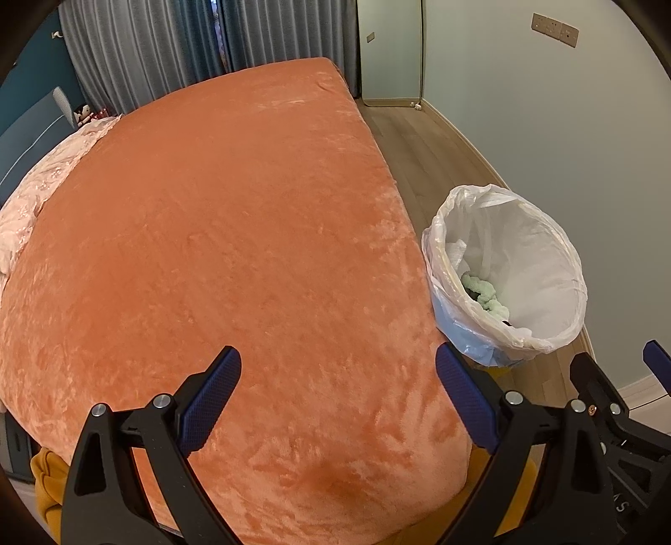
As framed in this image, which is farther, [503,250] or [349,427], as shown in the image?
[503,250]

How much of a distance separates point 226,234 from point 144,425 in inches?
12.58

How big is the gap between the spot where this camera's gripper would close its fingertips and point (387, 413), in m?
0.130

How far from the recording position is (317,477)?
6.94 inches

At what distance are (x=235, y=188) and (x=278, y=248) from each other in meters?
0.171

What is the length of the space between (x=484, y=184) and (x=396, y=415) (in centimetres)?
130.8

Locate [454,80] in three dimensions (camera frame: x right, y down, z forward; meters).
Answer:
(0.736, -1.198, 1.158)

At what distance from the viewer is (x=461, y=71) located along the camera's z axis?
3.417 ft

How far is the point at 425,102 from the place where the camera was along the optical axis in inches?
62.96

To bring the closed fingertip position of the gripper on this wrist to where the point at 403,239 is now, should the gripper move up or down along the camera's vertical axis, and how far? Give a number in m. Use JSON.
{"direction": "up", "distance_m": 0.077}

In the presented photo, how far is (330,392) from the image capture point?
0.221 m

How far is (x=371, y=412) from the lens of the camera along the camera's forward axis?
20.8cm

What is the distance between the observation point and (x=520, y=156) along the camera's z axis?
0.868 m

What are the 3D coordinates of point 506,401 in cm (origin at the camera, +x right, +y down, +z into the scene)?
(5.4, 4.2, 6.2)

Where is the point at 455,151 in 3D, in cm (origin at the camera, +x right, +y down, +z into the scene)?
(71.0, -72.2, 130.3)

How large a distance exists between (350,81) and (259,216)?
1832 millimetres

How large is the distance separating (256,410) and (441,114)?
76.09 inches

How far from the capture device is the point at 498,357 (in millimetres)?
221

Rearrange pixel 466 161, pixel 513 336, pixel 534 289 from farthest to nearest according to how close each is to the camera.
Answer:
pixel 466 161
pixel 534 289
pixel 513 336

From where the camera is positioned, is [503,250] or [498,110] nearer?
[503,250]

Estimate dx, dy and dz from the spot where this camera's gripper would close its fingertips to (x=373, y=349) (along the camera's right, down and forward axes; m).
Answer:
(0.036, 0.041, 0.112)

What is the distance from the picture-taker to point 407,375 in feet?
0.744

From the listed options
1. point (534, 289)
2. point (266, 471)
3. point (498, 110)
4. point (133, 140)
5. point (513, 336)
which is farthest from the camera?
point (498, 110)

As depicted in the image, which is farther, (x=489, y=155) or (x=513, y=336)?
(x=489, y=155)

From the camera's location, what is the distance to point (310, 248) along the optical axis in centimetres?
31.5

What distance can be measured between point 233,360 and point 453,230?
0.332 m

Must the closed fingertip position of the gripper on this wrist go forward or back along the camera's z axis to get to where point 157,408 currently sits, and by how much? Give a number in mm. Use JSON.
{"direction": "back", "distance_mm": 71}
